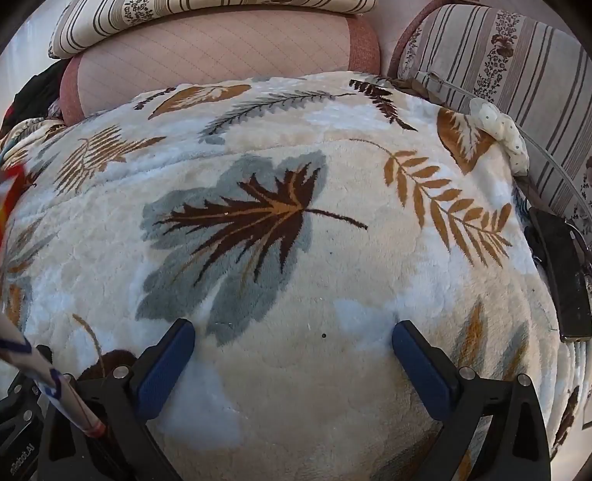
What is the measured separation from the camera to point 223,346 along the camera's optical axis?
97 millimetres

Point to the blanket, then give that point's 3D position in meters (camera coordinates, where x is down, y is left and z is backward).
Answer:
(298, 256), at (0.009, -0.001, -0.132)

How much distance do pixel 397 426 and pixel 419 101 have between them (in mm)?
425

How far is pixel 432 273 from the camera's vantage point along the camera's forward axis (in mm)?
127

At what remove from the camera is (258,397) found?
0.082 meters

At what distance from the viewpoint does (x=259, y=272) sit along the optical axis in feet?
0.408

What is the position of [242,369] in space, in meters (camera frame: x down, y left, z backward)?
(0.056, 0.023, -0.090)

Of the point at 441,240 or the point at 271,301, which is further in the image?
the point at 441,240

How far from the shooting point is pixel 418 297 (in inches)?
4.57

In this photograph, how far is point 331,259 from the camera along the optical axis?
0.131 meters

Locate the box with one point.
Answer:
(9, 195)

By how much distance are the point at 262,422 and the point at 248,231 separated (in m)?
0.106

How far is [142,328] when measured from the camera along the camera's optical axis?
94 mm

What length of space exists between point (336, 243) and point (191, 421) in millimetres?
121

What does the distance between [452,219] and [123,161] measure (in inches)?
11.84

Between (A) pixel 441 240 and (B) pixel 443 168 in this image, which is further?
(B) pixel 443 168

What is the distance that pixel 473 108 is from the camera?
0.727ft

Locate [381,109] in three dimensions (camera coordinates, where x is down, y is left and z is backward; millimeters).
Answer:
(-190, -122, -289)

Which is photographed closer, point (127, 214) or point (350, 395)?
point (350, 395)
